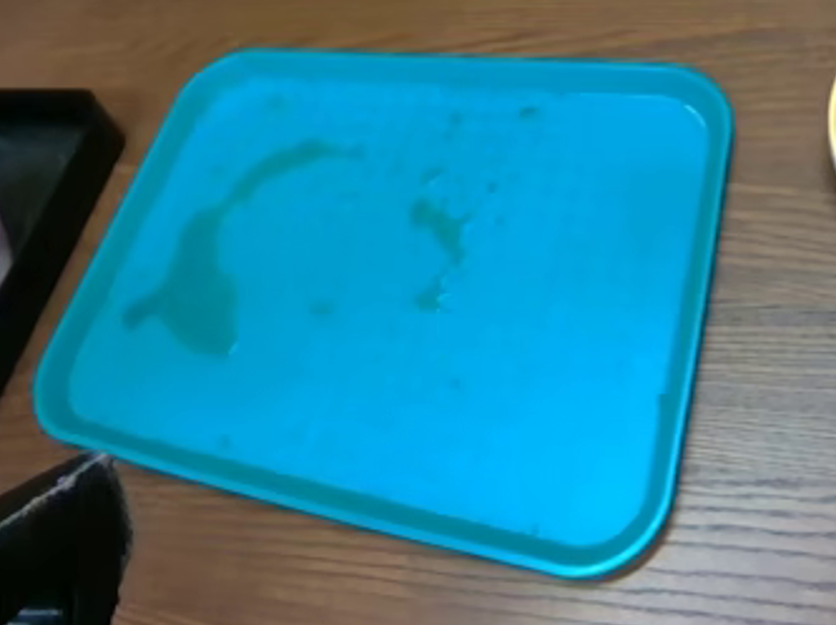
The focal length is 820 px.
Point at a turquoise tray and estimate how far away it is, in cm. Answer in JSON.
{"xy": [382, 327], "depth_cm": 48.7}
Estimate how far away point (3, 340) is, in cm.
54.2
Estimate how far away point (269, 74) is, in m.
0.624
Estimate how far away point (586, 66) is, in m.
0.531
